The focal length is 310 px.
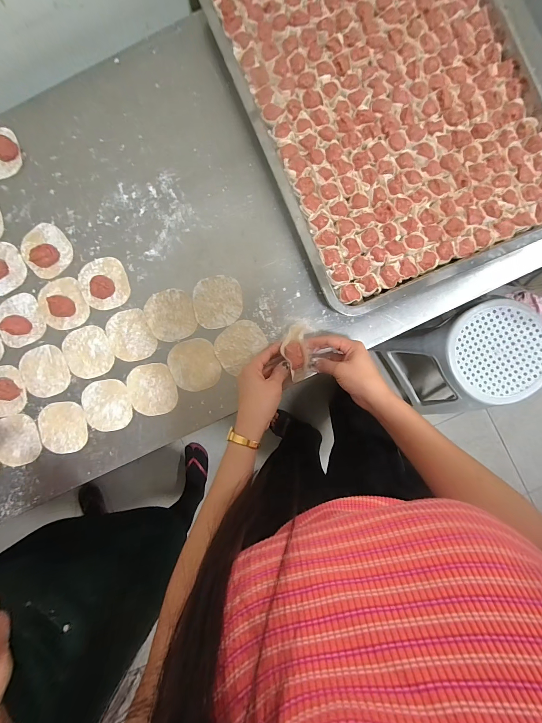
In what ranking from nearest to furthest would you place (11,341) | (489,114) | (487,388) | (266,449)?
(489,114), (11,341), (487,388), (266,449)

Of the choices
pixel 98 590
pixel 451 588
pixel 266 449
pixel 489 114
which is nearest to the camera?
pixel 451 588

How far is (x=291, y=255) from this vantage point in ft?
1.58

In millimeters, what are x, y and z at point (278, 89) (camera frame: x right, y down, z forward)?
(11, -402, 451)

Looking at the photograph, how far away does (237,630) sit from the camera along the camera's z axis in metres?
0.18

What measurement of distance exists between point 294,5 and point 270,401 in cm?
58.2

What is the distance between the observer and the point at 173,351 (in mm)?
488

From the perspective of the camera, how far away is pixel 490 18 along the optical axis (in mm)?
439

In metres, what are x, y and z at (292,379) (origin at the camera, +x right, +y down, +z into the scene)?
(0.032, 0.028, 0.462)

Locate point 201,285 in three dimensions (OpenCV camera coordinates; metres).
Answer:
(-0.111, -0.122, 0.486)

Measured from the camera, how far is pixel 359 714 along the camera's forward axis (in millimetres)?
131

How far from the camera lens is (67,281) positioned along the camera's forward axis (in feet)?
1.62

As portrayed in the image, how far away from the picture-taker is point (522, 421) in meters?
1.25

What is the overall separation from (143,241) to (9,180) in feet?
0.81

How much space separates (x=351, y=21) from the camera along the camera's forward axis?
449 millimetres

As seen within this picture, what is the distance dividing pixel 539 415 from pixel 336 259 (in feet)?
4.35

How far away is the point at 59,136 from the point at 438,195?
1.967 ft

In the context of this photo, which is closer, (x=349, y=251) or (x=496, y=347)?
(x=349, y=251)

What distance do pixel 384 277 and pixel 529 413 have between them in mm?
1244

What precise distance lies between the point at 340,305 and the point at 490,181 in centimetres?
28.5

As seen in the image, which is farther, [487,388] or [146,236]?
[487,388]

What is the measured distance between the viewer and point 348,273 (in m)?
0.45

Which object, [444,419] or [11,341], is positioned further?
[444,419]
